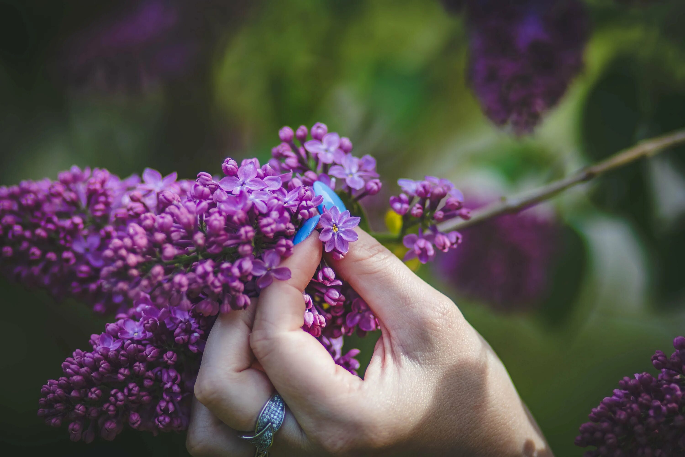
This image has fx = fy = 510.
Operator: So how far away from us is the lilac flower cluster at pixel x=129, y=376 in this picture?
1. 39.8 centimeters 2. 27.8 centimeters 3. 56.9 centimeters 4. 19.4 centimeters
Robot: 4
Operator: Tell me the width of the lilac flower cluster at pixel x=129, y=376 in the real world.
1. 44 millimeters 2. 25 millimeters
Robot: 1
